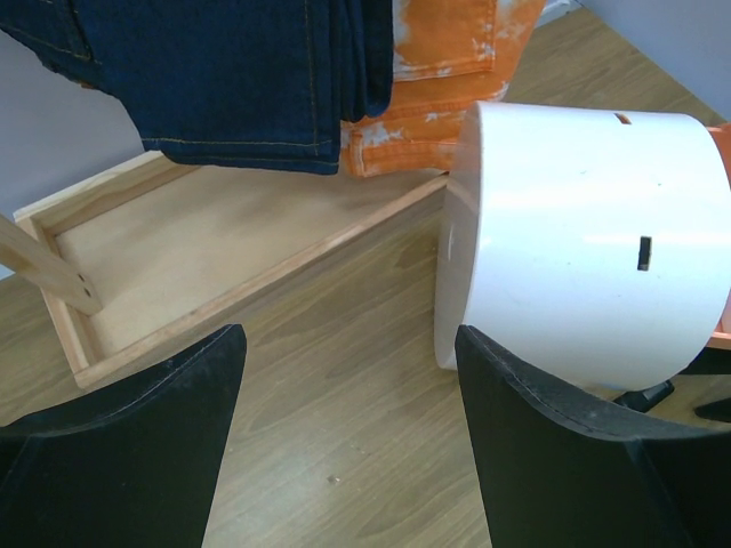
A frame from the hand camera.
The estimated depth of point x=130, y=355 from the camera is 17.4 in.
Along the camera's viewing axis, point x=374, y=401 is 18.9 in out.
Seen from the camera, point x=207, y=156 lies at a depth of 15.5 in.
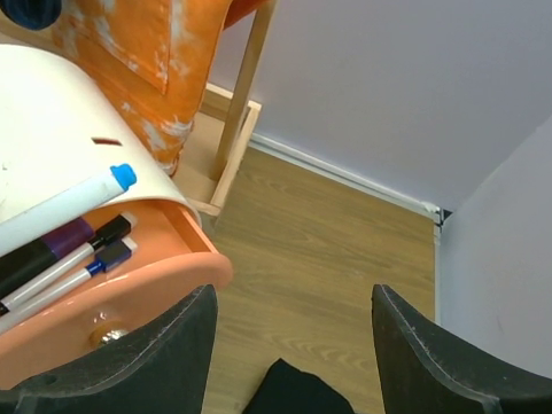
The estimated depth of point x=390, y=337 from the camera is 4.4 in.
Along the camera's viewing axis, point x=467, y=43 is 22.6 in out.
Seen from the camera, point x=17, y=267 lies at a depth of 12.0 in.
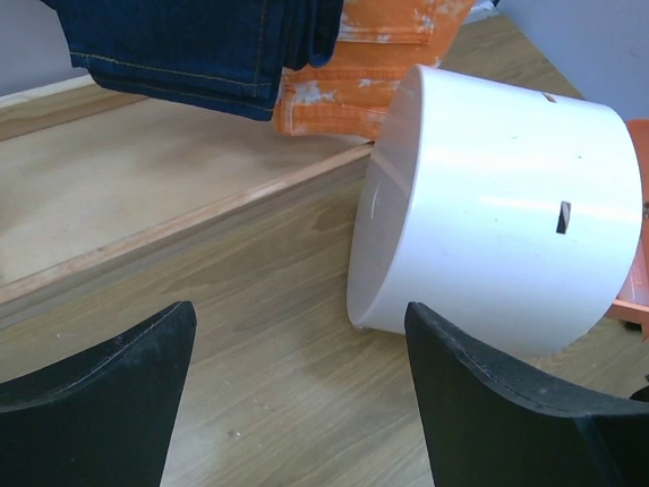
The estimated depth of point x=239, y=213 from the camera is 19.5 in.
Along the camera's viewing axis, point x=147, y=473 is 4.2 in out.
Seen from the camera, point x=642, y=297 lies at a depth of 13.7 in.
